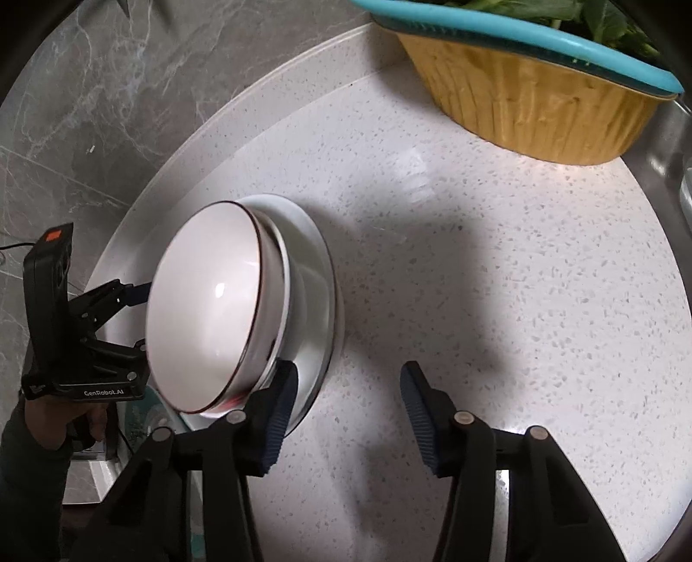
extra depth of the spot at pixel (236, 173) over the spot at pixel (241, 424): 21.0 cm
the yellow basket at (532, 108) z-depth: 9.4 cm
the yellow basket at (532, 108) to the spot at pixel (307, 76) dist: 24.2 cm
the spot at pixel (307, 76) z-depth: 22.0 cm
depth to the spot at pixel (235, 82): 21.3 cm
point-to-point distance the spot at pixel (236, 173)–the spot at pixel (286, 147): 7.6 cm
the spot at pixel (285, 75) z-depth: 21.2 cm
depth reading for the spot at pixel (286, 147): 25.2 cm
